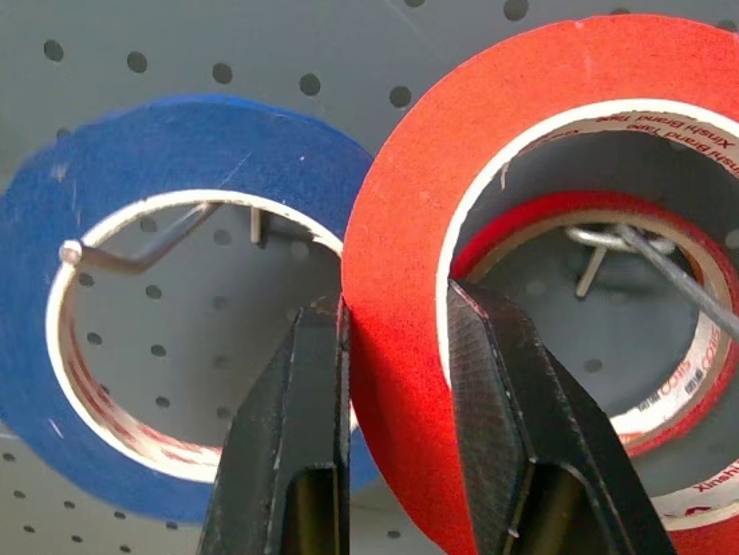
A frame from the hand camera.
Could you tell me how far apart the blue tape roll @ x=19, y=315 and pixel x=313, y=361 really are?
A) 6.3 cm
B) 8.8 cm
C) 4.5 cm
B
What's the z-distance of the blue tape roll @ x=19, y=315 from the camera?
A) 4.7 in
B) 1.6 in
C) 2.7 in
A
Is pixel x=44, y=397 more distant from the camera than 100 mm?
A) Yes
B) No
A
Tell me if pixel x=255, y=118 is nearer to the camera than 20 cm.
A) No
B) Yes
B
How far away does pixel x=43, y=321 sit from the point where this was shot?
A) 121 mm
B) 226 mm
A
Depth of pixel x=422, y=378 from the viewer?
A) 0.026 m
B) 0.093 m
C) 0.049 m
B
